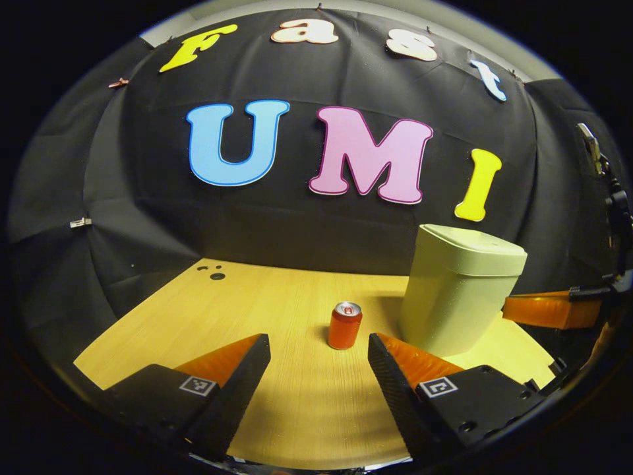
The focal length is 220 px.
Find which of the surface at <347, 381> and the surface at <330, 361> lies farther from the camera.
surface at <330, 361>
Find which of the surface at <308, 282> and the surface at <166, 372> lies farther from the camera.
surface at <308, 282>
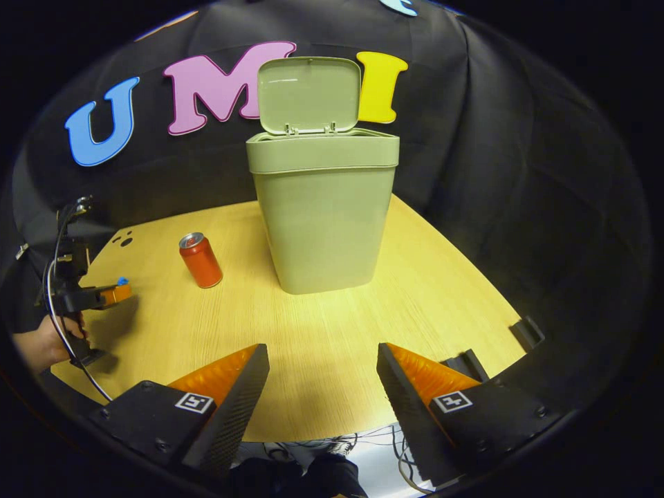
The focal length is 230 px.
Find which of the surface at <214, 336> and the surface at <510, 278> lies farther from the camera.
surface at <510, 278>
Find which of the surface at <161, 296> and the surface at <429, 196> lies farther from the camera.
surface at <429, 196>
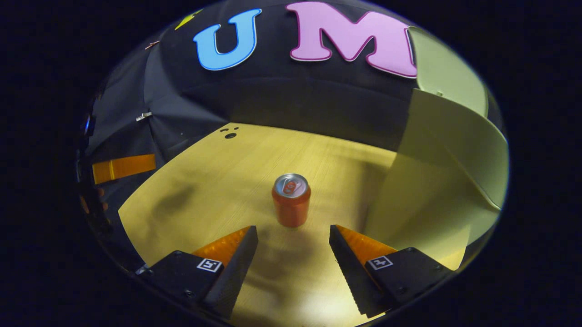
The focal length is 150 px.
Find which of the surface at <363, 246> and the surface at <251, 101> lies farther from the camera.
surface at <251, 101>
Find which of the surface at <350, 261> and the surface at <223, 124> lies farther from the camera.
surface at <223, 124>
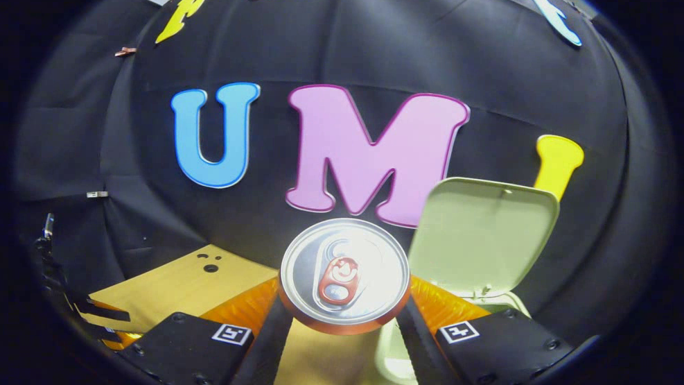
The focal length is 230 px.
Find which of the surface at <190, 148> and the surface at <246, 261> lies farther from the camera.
surface at <246, 261>
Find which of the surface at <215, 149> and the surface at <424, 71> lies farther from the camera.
surface at <215, 149>
